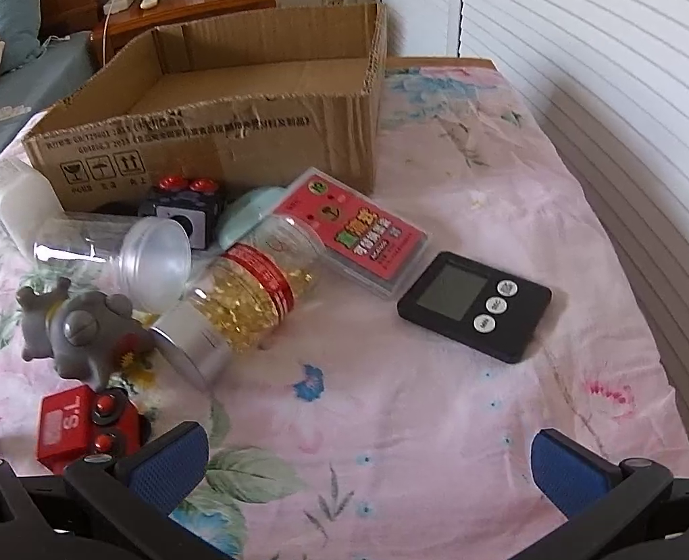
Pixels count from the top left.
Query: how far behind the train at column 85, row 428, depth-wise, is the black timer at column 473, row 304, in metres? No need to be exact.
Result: 0.06 meters
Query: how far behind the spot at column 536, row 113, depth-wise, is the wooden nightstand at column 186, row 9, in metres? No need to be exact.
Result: 0.44 meters
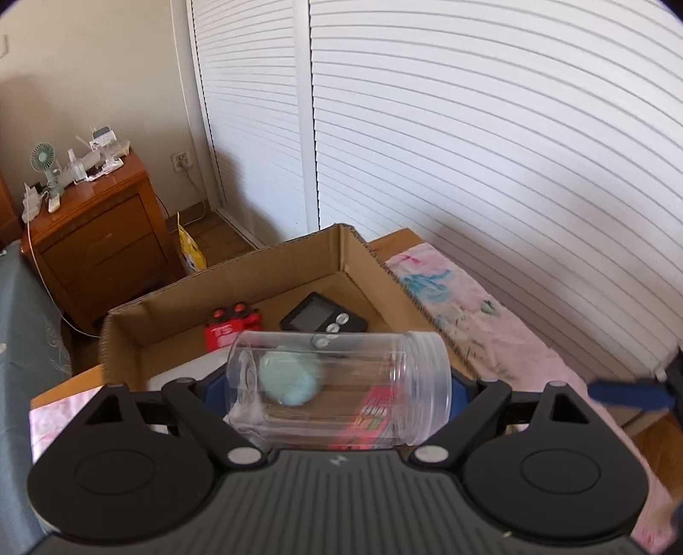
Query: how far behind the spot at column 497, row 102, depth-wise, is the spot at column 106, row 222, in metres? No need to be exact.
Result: 0.45 meters
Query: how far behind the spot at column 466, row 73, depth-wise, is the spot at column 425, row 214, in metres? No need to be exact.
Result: 0.19 meters
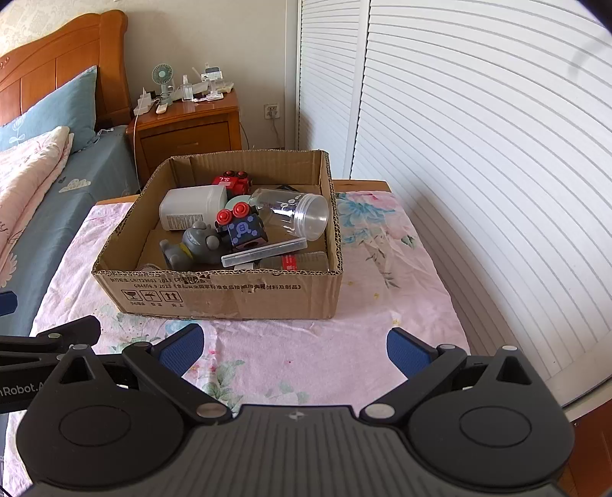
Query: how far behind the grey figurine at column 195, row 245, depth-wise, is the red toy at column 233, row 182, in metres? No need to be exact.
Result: 0.10 meters
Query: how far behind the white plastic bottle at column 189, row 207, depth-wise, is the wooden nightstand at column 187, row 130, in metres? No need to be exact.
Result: 0.66 meters
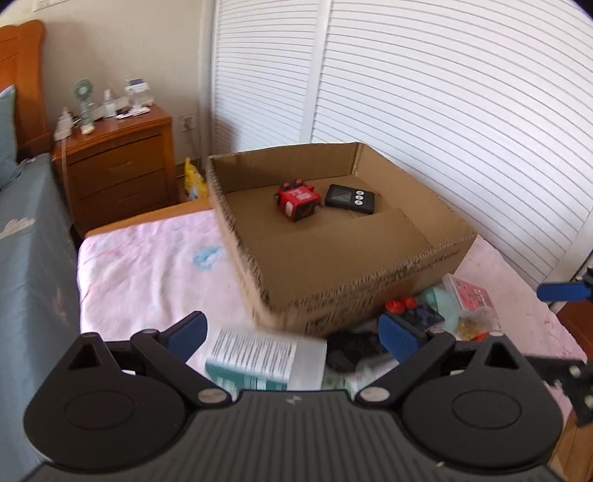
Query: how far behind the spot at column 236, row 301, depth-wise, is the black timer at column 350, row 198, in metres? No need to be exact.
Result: 0.11 meters
